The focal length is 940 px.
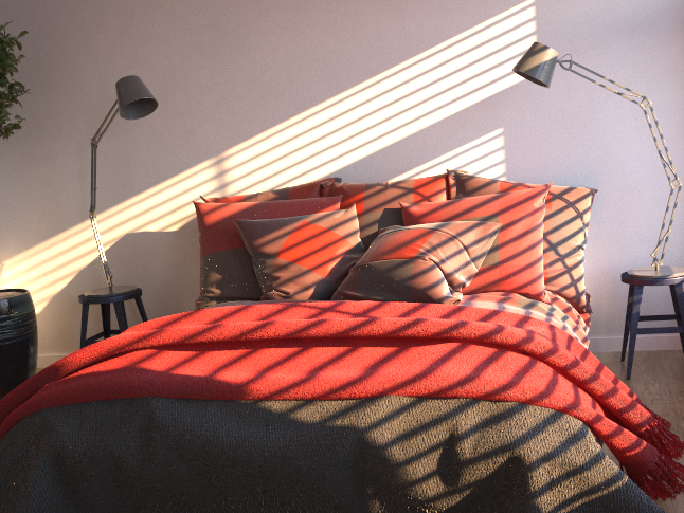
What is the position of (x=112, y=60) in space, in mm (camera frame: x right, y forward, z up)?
(-1262, 5357, 1082)

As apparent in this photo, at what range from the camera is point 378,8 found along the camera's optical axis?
4.95 meters

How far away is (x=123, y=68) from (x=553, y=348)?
130 inches

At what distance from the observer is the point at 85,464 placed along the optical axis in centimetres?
304

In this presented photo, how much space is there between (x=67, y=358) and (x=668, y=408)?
2432mm

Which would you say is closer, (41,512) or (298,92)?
(41,512)

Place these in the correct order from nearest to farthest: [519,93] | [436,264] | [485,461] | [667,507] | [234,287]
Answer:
[485,461], [667,507], [436,264], [234,287], [519,93]

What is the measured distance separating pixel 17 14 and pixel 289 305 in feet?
9.51

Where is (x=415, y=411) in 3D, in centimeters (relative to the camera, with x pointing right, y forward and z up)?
(23, 288, -48)

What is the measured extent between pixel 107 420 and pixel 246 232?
1577 millimetres

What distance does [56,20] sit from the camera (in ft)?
17.7

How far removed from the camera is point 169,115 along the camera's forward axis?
210 inches

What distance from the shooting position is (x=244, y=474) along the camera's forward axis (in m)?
2.93

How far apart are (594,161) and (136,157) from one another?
2539 mm

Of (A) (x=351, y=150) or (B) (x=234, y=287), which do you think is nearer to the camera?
(B) (x=234, y=287)

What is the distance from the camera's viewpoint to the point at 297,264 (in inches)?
171

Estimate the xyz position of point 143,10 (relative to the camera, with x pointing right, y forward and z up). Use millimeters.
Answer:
(-1075, 5269, 1343)

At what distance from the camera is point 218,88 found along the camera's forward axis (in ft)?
17.2

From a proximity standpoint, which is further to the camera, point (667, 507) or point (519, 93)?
point (519, 93)

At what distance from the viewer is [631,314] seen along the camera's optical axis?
14.3 feet

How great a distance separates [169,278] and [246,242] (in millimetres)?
1121

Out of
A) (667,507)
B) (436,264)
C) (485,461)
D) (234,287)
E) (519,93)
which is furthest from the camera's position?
(519,93)

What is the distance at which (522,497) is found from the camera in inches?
104
